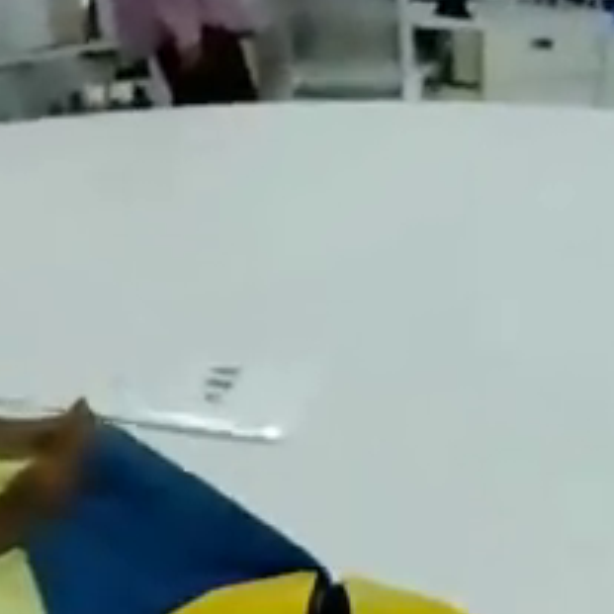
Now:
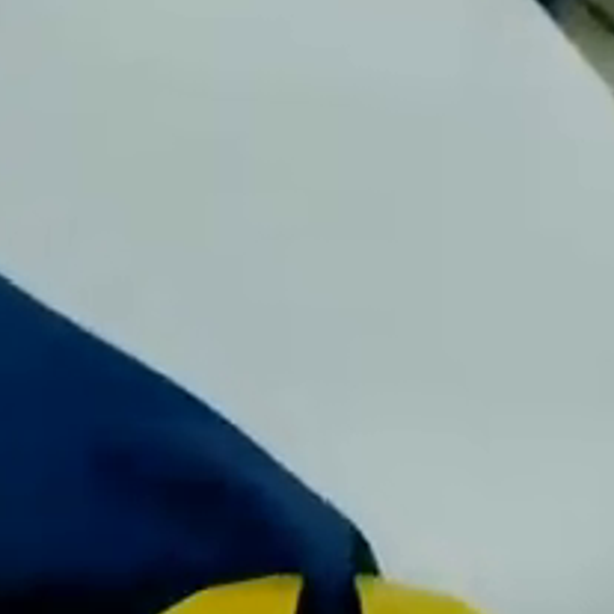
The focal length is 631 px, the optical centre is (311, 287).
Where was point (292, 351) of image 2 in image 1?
out of view
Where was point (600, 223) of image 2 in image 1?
out of view
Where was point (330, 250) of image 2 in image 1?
out of view
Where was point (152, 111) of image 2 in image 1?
out of view
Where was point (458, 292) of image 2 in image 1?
out of view
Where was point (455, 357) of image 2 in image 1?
out of view
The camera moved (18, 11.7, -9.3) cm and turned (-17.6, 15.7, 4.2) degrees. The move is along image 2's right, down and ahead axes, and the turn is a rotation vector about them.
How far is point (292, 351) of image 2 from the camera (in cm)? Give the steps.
Match in image 1: out of view, so can't triangulate
Depth by eye ≈ 19.7 cm
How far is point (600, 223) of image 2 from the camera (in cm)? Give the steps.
Match in image 1: out of view, so can't triangulate
Depth by eye ≈ 24.2 cm
